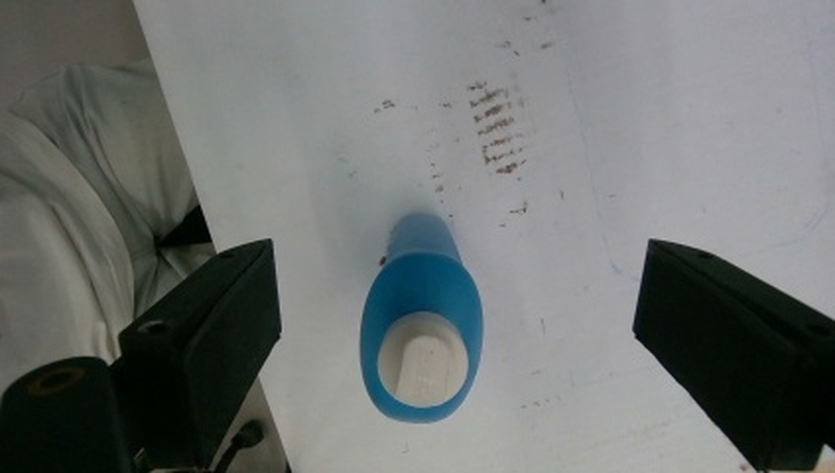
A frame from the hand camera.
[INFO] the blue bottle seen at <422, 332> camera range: 0.144 m.
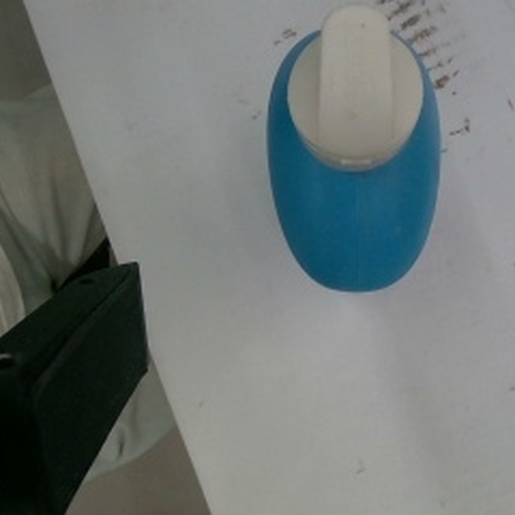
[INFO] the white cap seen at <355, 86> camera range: 0.105 m.
